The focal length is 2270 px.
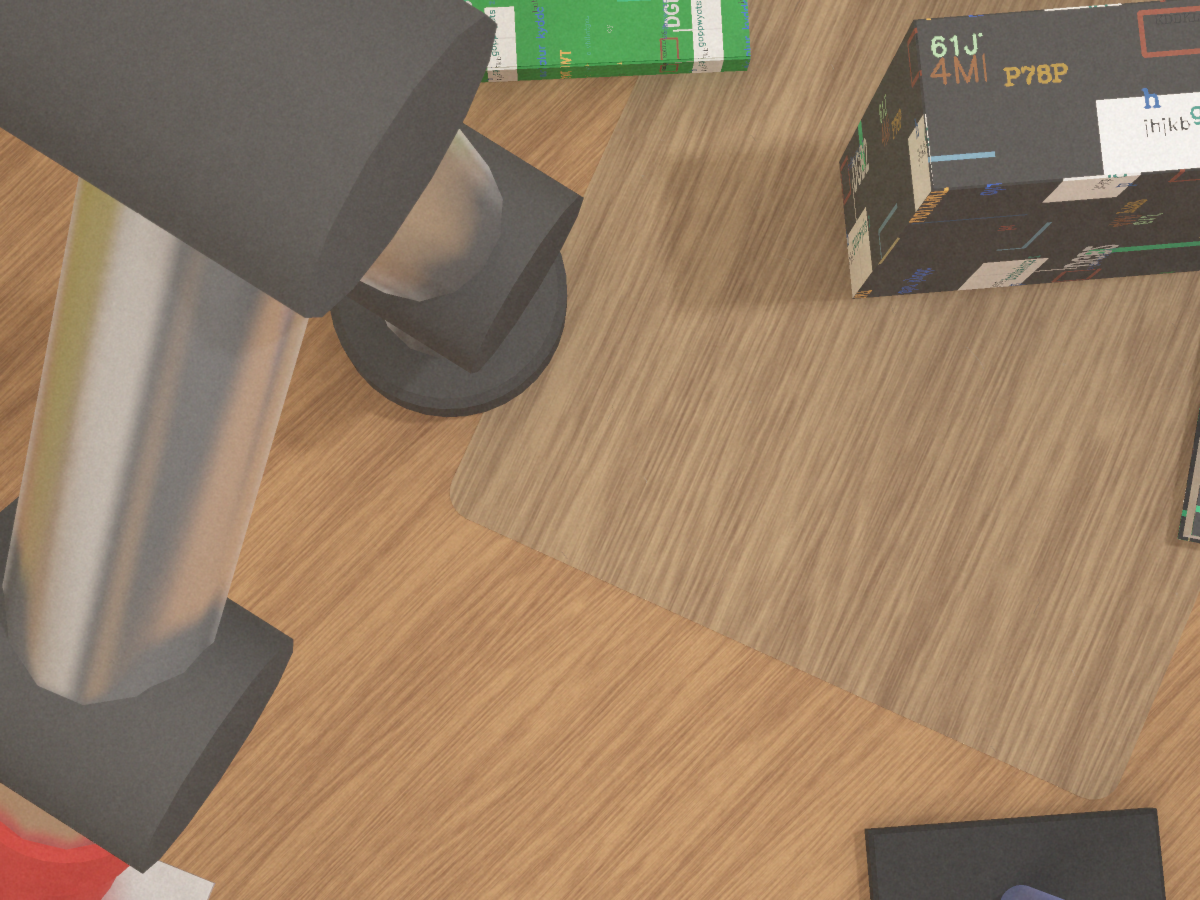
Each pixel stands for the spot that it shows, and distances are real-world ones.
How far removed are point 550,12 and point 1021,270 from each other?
0.232 m

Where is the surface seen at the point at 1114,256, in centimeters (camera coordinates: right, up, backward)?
(21.4, 8.1, -94.5)

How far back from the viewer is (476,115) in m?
1.001

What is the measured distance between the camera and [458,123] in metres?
0.521

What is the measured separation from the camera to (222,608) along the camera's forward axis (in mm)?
605

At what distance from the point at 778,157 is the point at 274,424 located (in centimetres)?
48.8

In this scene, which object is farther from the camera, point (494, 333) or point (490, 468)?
point (490, 468)

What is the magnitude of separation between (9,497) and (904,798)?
406mm

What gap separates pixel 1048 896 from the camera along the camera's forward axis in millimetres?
896

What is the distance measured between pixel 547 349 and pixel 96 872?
1.092 ft

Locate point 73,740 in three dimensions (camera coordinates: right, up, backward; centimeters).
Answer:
(-14.0, -7.7, -60.3)

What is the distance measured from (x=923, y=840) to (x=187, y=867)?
1.022ft

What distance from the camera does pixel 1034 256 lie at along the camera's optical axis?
0.929m

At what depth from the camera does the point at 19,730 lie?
606 millimetres

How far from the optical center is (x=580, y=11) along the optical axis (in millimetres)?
986

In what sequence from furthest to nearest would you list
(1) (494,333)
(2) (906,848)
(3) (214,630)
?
(2) (906,848), (1) (494,333), (3) (214,630)

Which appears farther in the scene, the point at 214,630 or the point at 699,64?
the point at 699,64

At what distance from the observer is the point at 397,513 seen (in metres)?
0.980

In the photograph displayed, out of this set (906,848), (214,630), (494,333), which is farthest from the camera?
(906,848)

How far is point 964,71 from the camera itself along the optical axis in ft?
2.596

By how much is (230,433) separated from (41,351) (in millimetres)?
474

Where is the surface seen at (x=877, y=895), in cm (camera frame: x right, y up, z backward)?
(11.6, -18.7, -95.2)
